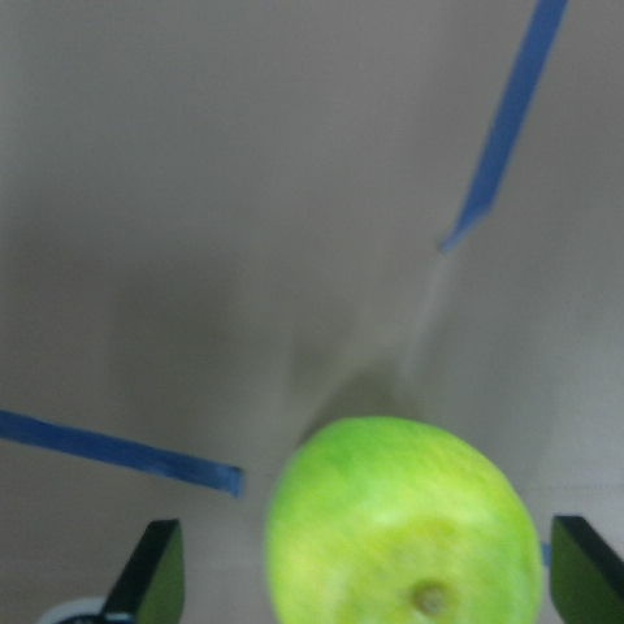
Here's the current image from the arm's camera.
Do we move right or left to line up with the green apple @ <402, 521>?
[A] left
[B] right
B

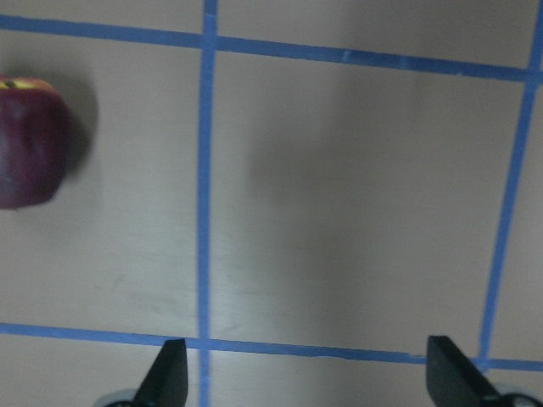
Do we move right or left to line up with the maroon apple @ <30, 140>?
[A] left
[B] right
A

